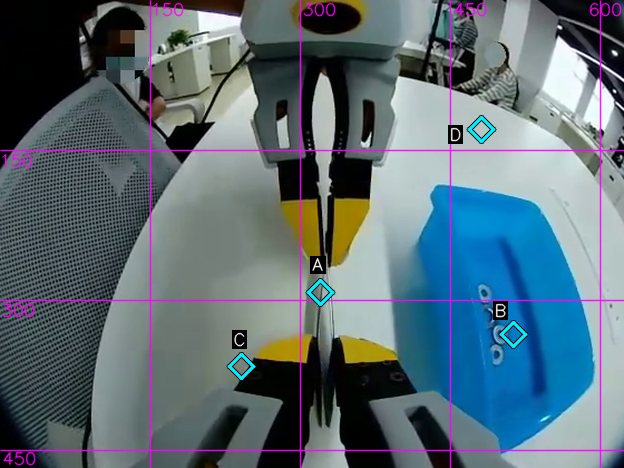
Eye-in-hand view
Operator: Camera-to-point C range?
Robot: About 0.120 m.
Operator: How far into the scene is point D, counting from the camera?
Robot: About 0.344 m.
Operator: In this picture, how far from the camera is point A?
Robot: About 0.152 m.
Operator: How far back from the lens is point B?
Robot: About 0.119 m.
